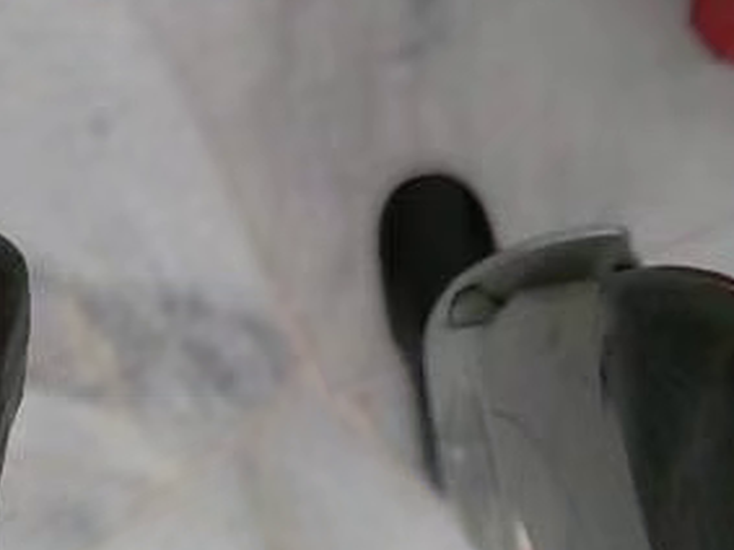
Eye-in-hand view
Operator: Find the distance between point x=118, y=198 and the camera. Write numbers in words.
Robot: sixty-three centimetres
Operator: Checking: how far is point x=213, y=338 from my camera right now? Write numbers in words.
Robot: sixty-three centimetres
Operator: Quick one: depth of point x=53, y=473? Write numbers in words.
Robot: sixty-four centimetres
Operator: is the camera less than 100 centimetres away from point x=265, y=172
Robot: yes
Operator: what is distance of point x=359, y=214 to the camera
Write numbers in words.
Robot: sixty-three centimetres
Operator: Estimate how far point x=265, y=172 lies from point x=213, y=338 in the physical scene. Write numbers in words.
Robot: ten centimetres
